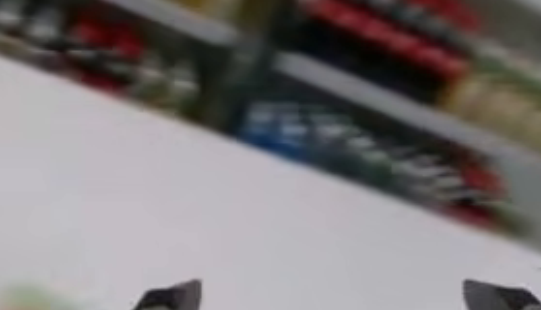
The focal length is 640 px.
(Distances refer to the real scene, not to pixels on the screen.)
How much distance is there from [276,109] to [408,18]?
0.364 metres

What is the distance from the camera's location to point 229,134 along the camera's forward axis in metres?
1.307

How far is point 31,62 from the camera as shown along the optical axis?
1237 mm

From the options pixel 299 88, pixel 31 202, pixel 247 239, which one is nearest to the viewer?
pixel 31 202

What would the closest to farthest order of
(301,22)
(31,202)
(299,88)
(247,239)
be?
(31,202), (247,239), (301,22), (299,88)

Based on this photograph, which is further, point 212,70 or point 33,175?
point 212,70

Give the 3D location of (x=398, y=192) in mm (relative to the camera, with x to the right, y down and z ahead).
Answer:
(313, 91, 1549)

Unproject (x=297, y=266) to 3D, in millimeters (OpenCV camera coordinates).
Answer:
(20, 81, 468)

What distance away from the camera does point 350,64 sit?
1.407 m

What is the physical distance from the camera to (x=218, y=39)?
128.7 cm

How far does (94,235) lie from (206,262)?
2.93 inches

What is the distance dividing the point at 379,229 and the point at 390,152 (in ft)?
3.371

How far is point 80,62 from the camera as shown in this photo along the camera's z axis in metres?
1.272

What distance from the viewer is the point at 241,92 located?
1262mm

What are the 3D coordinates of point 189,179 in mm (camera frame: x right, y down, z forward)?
(-62, 19, 502)

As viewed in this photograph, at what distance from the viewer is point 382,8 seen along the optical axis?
1367 mm

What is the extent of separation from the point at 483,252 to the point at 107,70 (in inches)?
34.69

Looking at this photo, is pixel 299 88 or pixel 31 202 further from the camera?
pixel 299 88

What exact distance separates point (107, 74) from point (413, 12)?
666 mm

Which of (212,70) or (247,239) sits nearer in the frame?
(247,239)

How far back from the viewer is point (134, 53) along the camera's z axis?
1.300 metres

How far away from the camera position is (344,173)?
1.501 metres

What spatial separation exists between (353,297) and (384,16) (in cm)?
101.3
